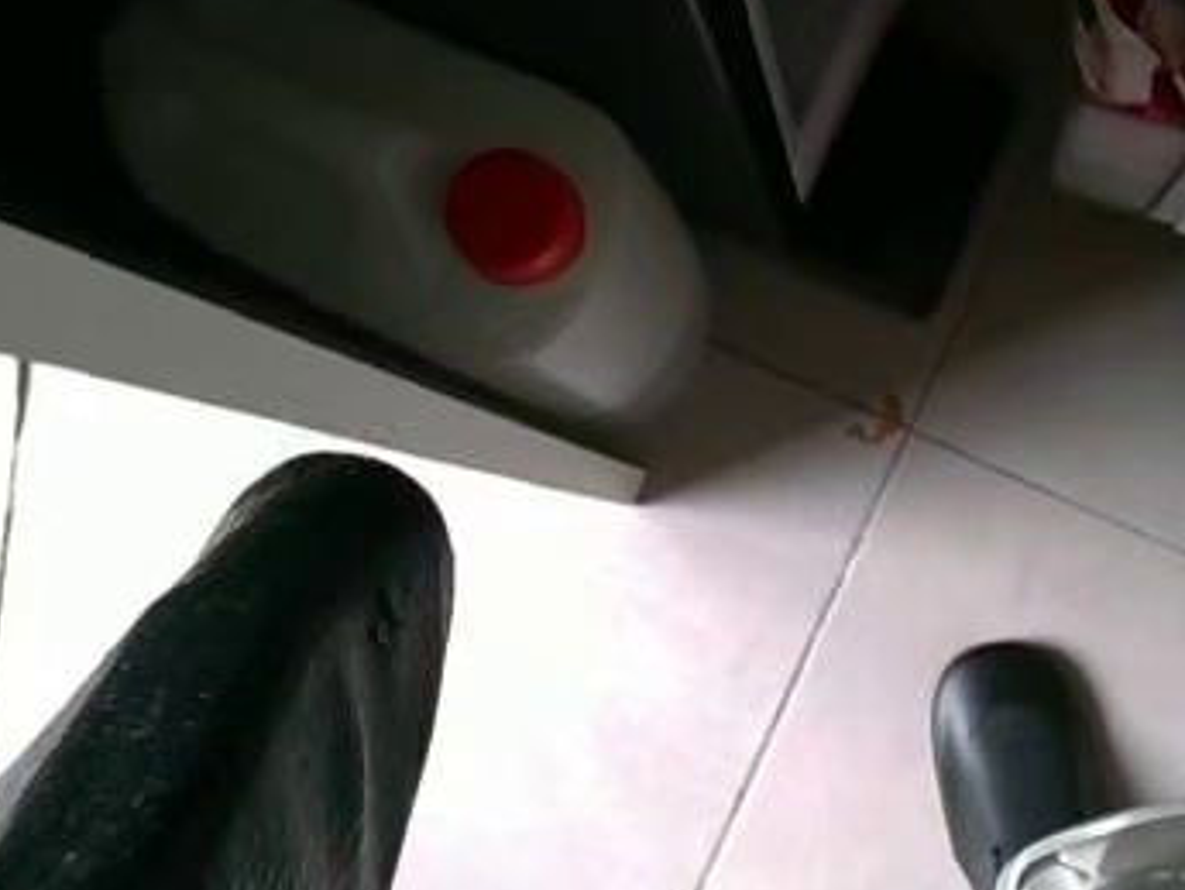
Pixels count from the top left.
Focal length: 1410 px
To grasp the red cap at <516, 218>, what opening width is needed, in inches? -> ~1.7 inches
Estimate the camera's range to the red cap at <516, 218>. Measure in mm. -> ~433 millimetres
